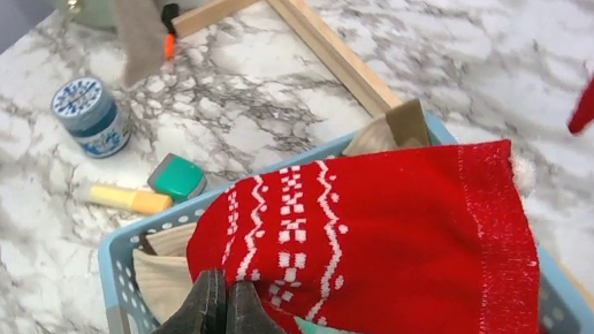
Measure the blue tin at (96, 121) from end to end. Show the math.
Real size ≈ 9.1 cm
Opposite edges: (66, 84), (119, 150)
Apparent size = √((119 - 66)² + (150 - 84)²) = 85 px
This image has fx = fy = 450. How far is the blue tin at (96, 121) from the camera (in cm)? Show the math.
Depth = focal length × real size / apparent size = 450 × 9.1 / 85 = 48.2 cm
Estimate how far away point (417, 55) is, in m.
0.509
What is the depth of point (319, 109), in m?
0.501
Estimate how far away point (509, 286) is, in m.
0.139
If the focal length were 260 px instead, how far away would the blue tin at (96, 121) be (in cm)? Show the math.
Depth = focal length × real size / apparent size = 260 × 9.1 / 85 = 27.8 cm
